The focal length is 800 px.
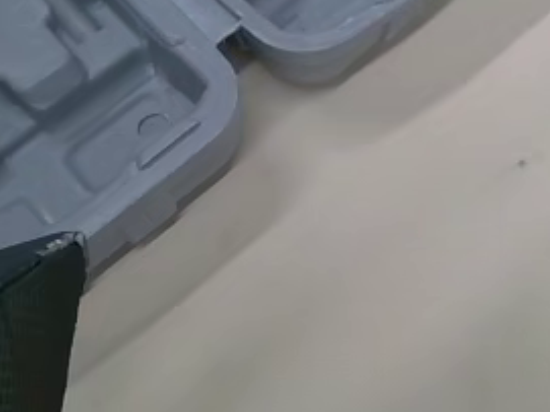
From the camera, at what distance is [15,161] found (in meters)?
0.183

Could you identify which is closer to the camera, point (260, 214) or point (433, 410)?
point (433, 410)

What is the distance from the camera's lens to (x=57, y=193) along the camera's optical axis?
0.179 meters

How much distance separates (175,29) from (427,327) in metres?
0.086

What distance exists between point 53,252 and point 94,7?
0.115 metres

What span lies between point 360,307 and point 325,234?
1.8 centimetres

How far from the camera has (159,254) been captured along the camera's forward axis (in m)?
0.179

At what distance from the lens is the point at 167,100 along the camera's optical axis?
18.5 centimetres

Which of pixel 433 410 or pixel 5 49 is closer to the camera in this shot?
pixel 433 410

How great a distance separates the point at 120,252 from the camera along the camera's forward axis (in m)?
0.180

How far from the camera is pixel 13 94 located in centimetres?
18.7

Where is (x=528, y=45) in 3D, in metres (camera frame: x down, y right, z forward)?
(-0.038, 0.061, 0.190)

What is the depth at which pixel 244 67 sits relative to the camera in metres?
0.196

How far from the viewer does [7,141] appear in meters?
0.185

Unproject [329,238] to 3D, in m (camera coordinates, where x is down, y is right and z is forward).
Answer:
(0.007, 0.012, 0.176)

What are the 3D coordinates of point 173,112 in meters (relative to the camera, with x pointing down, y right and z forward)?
(-0.022, -0.023, 0.184)

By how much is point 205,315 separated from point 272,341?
1.6cm

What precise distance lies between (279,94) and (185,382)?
0.233ft

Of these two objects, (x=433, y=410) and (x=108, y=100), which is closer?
(x=433, y=410)

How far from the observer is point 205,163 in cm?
17.2
